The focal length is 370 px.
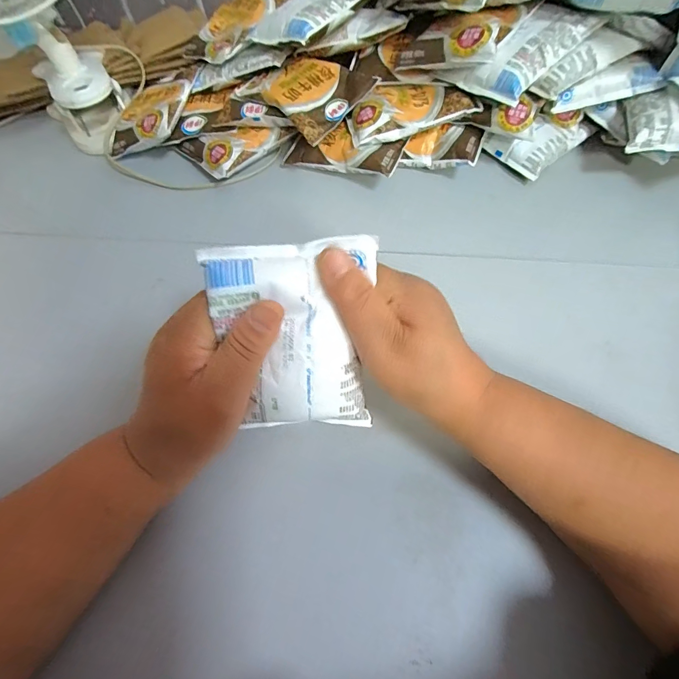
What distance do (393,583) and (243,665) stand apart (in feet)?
0.34

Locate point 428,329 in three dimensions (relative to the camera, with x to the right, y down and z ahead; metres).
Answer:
(0.048, -0.005, 0.197)

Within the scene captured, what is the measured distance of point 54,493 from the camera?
0.652ft

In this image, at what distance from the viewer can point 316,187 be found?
417 mm

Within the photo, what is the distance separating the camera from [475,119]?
37.1 centimetres

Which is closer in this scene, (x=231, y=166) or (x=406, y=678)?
(x=406, y=678)

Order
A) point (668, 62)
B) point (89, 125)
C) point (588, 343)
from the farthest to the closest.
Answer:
point (89, 125), point (668, 62), point (588, 343)

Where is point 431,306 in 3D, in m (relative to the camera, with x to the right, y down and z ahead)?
(0.052, -0.019, 0.207)

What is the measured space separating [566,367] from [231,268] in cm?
27.5

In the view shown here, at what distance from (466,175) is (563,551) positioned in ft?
1.16

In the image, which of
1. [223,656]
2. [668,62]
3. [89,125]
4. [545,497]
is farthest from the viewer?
[89,125]

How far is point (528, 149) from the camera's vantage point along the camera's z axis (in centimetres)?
38.3

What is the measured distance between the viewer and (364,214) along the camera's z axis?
408mm

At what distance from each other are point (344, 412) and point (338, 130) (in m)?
0.31

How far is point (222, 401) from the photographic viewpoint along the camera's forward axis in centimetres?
19.4

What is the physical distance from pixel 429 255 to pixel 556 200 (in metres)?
0.15

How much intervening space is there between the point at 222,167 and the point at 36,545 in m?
0.35

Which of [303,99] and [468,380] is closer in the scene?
[468,380]

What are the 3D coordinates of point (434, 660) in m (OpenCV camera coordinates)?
(0.056, 0.189, 0.214)

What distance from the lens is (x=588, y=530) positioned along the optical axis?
7.42 inches

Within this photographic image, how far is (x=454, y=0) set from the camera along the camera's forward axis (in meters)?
0.32

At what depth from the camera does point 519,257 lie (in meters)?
0.36

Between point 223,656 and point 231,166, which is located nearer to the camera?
point 223,656
